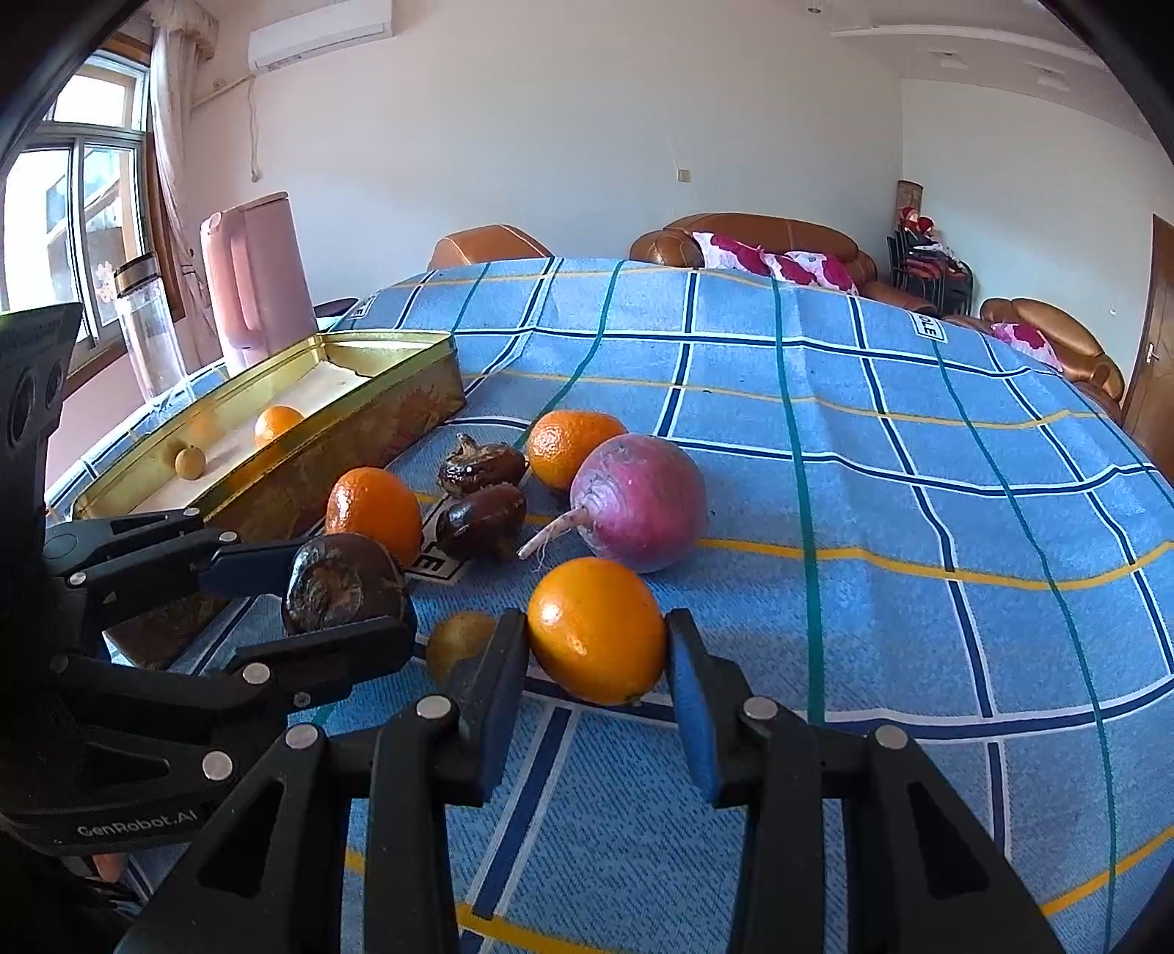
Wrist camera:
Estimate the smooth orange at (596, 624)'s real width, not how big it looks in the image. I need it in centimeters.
3.3cm.
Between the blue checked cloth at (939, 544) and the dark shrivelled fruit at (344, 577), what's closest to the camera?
The dark shrivelled fruit.
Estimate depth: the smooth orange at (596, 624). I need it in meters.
0.103m.
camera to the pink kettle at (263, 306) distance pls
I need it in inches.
14.8in.
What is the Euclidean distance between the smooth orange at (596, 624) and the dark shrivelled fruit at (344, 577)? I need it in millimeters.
76mm.
